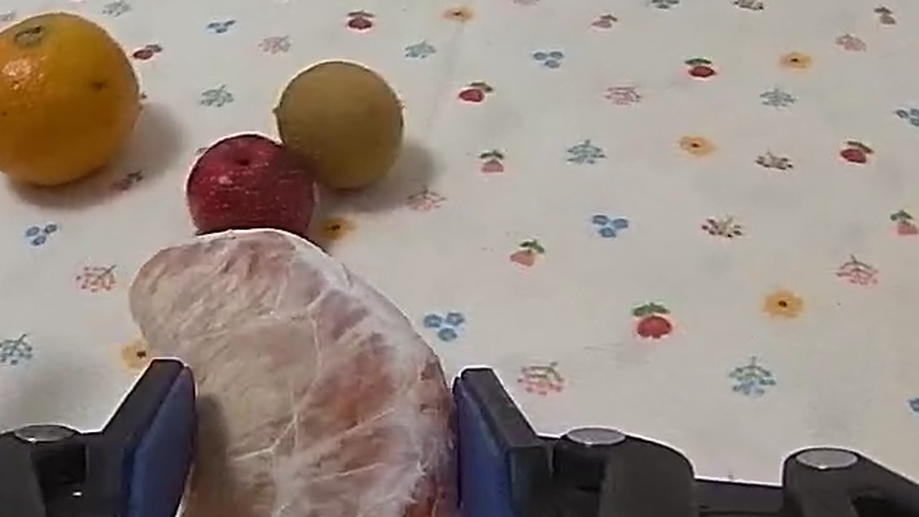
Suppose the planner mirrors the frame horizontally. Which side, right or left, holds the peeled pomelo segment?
right
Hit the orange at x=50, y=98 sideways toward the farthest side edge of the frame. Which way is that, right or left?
right
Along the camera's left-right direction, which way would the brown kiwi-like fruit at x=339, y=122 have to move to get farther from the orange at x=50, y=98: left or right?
right
